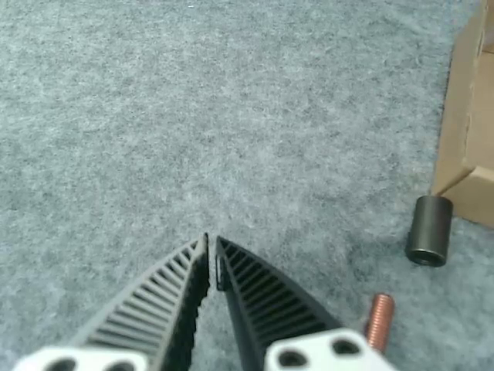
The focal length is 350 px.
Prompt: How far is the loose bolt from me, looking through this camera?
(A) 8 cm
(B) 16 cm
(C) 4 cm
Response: (B) 16 cm

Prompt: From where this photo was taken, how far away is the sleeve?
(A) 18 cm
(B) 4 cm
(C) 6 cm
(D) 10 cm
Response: (A) 18 cm

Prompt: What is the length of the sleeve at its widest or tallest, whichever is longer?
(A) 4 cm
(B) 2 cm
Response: (A) 4 cm

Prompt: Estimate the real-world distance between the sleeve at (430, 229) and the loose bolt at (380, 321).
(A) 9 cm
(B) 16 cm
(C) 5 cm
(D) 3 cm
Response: (C) 5 cm

